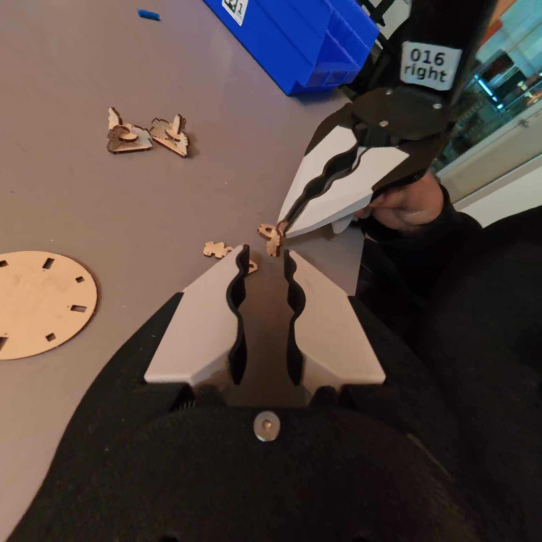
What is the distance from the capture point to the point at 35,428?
0.096 meters

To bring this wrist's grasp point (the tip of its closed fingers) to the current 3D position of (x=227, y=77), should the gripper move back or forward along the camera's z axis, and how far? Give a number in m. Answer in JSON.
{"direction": "forward", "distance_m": 0.131}

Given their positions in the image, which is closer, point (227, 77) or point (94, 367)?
point (94, 367)

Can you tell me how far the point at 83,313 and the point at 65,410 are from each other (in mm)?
44

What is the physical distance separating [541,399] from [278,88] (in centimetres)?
43.1

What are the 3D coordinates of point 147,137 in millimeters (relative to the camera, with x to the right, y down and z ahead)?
(-93, -101, 172)

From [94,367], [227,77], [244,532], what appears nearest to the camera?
[244,532]

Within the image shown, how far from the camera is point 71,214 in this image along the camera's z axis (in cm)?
13.6

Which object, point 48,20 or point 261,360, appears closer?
point 261,360

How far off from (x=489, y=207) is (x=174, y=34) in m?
3.127

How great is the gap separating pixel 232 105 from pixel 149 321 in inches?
11.01

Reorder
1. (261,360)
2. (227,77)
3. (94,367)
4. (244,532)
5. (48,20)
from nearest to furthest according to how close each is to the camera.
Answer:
1. (244,532)
2. (94,367)
3. (261,360)
4. (48,20)
5. (227,77)

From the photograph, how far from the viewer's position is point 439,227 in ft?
0.790

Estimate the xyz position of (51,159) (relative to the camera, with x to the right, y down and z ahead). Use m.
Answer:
(-0.138, -0.070, 0.143)

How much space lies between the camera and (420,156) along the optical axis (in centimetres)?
15.7

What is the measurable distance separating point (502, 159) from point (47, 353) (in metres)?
3.844

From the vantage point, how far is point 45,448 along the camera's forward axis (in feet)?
0.311

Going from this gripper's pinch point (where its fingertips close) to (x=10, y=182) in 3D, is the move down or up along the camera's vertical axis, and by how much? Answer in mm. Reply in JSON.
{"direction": "up", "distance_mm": 35}

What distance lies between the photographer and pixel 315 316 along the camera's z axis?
8.4 cm

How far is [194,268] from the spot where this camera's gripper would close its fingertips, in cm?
5.6

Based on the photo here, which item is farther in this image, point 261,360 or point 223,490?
point 261,360

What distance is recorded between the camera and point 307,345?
73 millimetres

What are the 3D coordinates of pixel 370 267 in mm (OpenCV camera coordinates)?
(130, -5, 298)

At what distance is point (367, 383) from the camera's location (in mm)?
63

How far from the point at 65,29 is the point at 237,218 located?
21.2 cm

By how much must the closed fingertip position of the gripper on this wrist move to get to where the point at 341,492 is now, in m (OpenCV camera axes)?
(0.013, 0.055, -0.111)

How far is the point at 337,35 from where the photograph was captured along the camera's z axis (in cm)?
41.7
